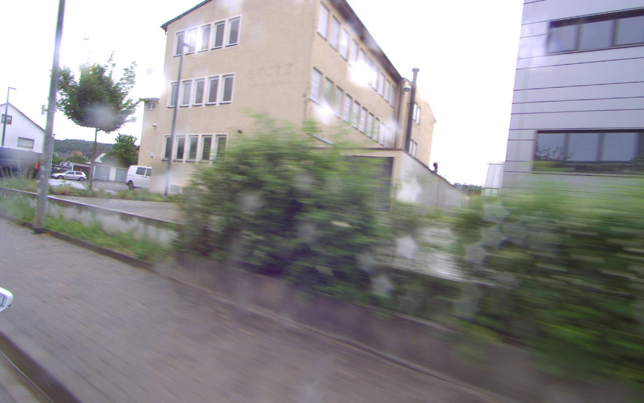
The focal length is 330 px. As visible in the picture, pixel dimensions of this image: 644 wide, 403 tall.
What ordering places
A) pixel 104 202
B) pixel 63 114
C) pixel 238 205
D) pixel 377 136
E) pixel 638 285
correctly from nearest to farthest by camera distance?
1. pixel 638 285
2. pixel 377 136
3. pixel 238 205
4. pixel 104 202
5. pixel 63 114

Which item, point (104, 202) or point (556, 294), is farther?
point (104, 202)

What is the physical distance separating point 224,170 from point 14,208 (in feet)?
25.3

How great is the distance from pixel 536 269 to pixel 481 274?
1.29 ft

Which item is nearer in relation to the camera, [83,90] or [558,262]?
[558,262]

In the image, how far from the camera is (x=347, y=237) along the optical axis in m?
3.47

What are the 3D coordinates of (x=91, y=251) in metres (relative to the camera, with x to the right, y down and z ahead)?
(-4.26, 0.72, 6.08)

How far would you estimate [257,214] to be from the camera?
12.8ft

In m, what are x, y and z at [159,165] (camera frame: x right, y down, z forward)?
(-11.02, -2.92, 22.25)

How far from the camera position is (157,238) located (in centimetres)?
607

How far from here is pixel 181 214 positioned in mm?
4990

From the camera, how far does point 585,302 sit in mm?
2403

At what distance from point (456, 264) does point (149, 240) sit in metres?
5.52

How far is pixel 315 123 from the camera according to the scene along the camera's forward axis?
15.4ft

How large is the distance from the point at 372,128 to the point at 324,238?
1.15 metres

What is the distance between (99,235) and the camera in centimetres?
682

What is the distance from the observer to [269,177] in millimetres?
3420

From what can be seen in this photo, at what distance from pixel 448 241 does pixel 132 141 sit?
277 feet

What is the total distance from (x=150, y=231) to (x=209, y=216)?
93.7 inches

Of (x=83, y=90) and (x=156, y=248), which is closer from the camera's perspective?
(x=156, y=248)

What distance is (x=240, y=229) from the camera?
405 centimetres

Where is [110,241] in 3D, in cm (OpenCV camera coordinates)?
(-405, 58, 630)

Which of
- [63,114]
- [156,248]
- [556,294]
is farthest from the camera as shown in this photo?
[63,114]
